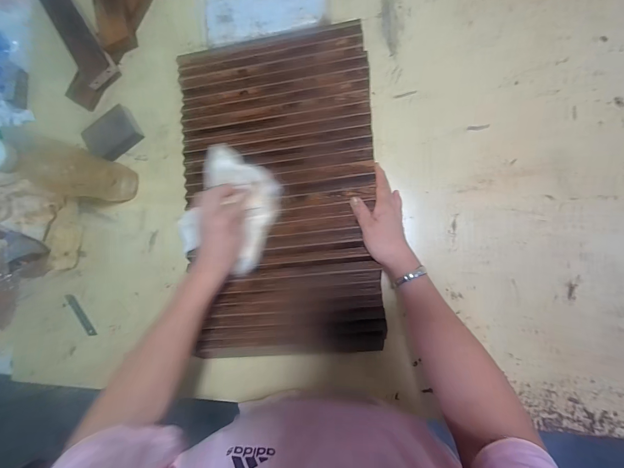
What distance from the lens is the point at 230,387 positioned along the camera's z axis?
516mm

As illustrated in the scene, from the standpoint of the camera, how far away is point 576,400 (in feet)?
1.388

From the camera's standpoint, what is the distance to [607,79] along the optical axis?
436 mm

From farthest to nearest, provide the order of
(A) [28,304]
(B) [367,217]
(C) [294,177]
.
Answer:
(A) [28,304]
(C) [294,177]
(B) [367,217]

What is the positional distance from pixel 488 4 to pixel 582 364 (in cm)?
59.0

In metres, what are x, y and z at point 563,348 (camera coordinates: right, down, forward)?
(0.378, 0.171, 0.426)

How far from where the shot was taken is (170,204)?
21.51 inches

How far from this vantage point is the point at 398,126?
0.477m

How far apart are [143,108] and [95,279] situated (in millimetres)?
352

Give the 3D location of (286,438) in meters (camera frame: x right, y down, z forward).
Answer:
(-0.025, 0.198, 0.274)

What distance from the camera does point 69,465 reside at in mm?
251

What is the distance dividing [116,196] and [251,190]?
28.3cm

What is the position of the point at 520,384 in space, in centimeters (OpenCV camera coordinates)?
(32.0, 23.1, 43.5)

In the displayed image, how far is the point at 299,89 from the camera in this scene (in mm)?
453

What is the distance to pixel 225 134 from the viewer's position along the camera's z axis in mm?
466

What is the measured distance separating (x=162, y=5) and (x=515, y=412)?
84.4 cm

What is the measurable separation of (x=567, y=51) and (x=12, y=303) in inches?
44.83

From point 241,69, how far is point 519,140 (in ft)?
1.525

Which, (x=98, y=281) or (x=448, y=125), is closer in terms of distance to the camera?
(x=448, y=125)

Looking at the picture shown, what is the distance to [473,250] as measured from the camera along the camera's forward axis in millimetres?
455

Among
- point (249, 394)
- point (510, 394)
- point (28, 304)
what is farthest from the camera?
point (28, 304)

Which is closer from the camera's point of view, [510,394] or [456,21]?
[510,394]

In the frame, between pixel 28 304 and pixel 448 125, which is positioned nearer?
pixel 448 125
